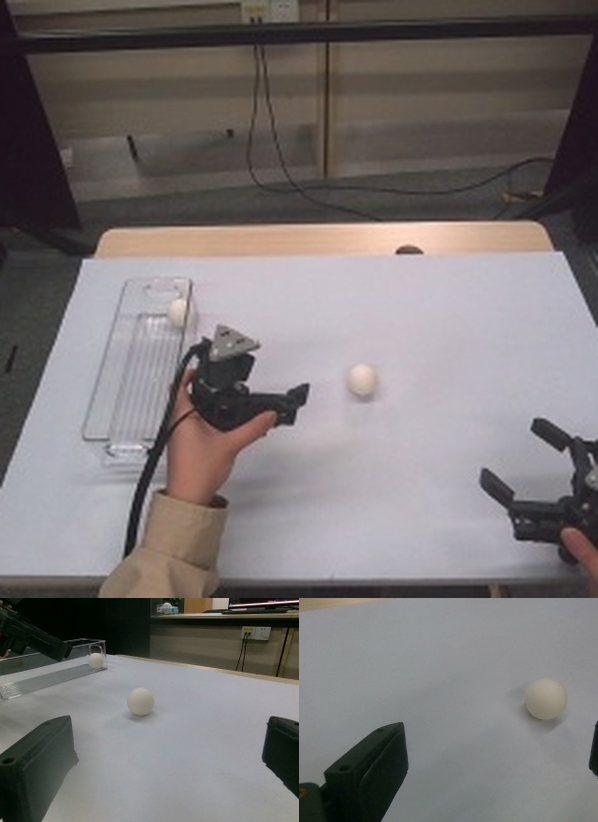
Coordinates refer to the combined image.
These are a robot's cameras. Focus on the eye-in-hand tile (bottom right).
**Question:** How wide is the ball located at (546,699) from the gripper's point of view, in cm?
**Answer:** Approx. 3.8 cm

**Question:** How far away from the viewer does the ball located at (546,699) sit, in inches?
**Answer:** Approx. 7.6 in

